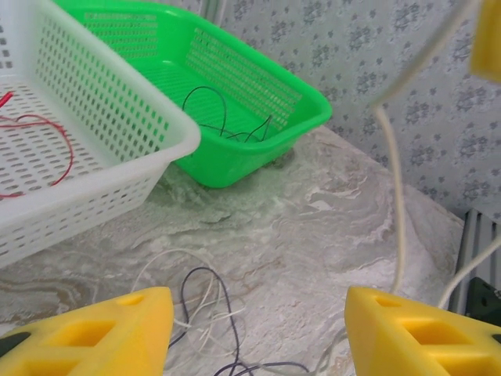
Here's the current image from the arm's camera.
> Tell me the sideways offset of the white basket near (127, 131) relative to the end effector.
About 141 mm left, I think.
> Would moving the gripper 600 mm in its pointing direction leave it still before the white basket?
no
